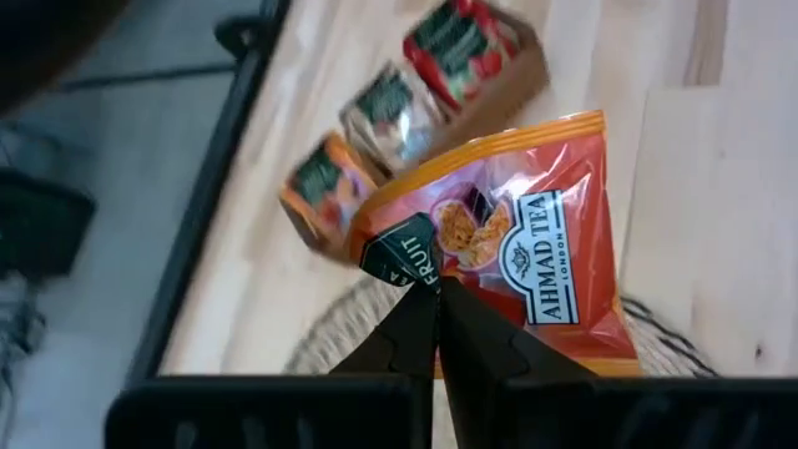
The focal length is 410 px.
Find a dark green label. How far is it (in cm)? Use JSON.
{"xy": [400, 257], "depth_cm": 10.5}
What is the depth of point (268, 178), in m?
0.473
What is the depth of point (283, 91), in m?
0.507
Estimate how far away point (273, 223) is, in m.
0.449
